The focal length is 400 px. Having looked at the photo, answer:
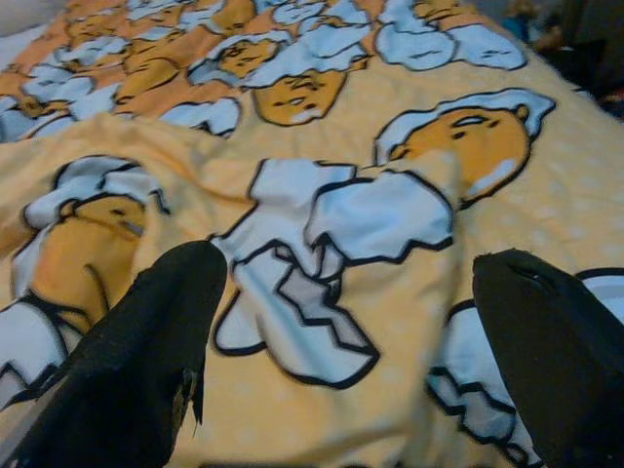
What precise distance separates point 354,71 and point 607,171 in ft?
1.043

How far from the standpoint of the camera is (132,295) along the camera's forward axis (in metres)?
0.072

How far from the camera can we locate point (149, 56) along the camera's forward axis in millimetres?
727

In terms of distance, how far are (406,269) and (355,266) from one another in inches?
1.42

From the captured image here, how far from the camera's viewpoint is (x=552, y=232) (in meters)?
0.300

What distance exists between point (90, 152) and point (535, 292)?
1.543ft

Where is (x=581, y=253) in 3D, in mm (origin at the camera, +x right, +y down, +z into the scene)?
(195, 14, 287)

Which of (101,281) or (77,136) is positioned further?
(77,136)

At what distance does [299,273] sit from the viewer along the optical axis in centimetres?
30.2

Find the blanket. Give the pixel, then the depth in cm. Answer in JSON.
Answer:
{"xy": [331, 224], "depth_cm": 31.1}

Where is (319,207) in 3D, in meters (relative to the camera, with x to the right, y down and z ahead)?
(0.005, -0.022, 0.323)

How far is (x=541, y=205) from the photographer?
317 mm

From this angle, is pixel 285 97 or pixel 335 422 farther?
pixel 285 97

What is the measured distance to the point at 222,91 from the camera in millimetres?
565

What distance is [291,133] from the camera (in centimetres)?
45.8

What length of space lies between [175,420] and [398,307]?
0.217 m

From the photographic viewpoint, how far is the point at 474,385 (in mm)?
260

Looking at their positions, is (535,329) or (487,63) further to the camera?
(487,63)
